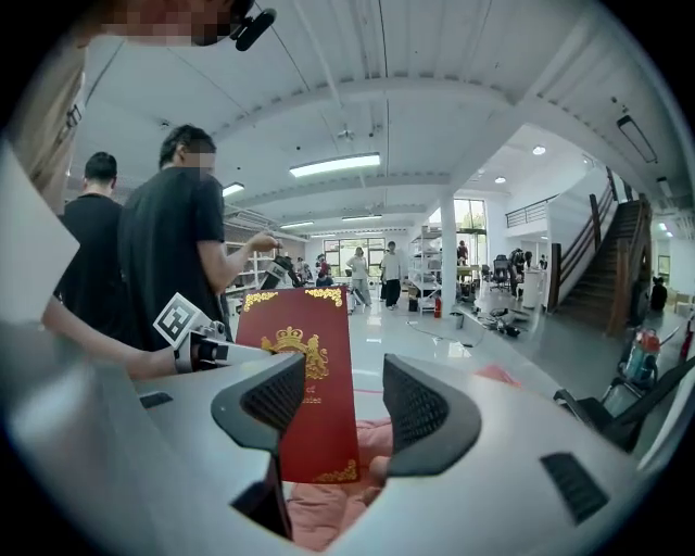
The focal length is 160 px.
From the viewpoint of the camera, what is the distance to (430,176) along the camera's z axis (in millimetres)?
2698

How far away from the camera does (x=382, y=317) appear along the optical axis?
3506mm

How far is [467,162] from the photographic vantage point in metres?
1.89

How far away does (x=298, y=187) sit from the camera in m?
3.30

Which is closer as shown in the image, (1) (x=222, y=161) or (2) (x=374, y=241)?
(1) (x=222, y=161)

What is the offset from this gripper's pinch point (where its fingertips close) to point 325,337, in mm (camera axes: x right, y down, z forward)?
(-25, 35, 116)

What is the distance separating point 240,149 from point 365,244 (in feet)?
12.45

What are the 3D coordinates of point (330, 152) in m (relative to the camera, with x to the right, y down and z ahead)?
(-0.254, -1.842, 2.117)

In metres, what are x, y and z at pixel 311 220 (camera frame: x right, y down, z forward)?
(-1.098, -1.635, 4.732)

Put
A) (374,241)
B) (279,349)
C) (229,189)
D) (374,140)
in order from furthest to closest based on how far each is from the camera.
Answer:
(374,241) → (229,189) → (374,140) → (279,349)

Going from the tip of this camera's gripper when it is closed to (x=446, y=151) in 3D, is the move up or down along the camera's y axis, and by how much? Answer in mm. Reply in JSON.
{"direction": "up", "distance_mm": 1927}

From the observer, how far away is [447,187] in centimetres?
273.8

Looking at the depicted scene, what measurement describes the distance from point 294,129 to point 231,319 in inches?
150.29

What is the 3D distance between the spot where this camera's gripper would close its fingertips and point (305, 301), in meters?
0.15

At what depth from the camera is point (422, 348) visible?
83.82 inches

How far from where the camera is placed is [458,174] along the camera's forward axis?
2.24m

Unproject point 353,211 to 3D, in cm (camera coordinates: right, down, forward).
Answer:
(17.0, -185.4, 455.4)

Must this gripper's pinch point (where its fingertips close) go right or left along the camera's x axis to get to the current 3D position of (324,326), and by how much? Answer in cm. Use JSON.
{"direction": "left", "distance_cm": 2.7}

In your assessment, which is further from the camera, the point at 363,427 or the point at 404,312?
the point at 404,312

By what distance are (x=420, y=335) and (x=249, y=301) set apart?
112.38 inches

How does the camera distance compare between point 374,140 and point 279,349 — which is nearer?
point 279,349

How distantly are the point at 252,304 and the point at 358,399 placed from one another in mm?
1552

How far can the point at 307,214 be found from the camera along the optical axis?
476.2 cm

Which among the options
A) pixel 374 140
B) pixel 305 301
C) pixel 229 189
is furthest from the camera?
pixel 229 189

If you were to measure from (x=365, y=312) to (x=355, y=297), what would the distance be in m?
0.44

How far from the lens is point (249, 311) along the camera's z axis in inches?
9.29

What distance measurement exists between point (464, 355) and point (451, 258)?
2.00 meters
